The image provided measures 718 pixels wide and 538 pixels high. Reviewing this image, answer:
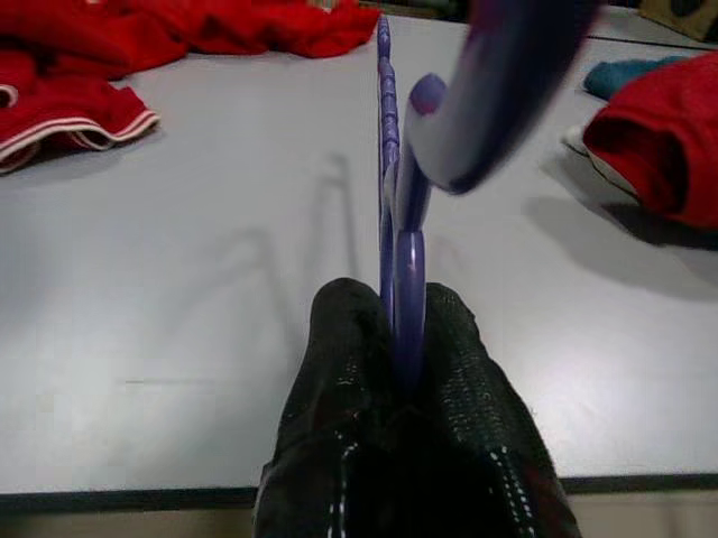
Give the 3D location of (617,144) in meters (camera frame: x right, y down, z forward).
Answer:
(0.172, -0.081, 0.304)

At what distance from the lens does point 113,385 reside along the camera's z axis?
0.174 metres

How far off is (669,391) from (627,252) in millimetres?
111

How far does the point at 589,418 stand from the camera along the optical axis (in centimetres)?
18.9

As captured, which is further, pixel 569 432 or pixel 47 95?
pixel 47 95

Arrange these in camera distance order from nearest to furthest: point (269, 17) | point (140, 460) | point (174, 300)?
1. point (140, 460)
2. point (174, 300)
3. point (269, 17)

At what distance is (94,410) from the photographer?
0.544 ft

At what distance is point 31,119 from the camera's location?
272mm

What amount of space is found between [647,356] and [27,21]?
0.447 meters

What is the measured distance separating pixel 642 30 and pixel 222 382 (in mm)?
1024

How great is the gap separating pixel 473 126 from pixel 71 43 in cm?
41.7

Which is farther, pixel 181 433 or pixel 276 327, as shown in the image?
pixel 276 327

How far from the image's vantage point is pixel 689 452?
185 mm

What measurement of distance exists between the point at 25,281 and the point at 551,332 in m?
0.246

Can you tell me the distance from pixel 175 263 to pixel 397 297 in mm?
188

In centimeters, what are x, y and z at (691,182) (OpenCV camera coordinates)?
(19.4, -4.9, 26.8)

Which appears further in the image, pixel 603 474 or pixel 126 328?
pixel 126 328

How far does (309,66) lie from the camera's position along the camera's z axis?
0.475m

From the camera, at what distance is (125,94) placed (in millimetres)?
319

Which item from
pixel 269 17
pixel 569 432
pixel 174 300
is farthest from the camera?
pixel 269 17

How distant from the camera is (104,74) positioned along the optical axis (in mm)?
381

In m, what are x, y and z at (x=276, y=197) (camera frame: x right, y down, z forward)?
(-0.050, -0.042, 0.284)

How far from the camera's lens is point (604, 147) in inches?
12.22
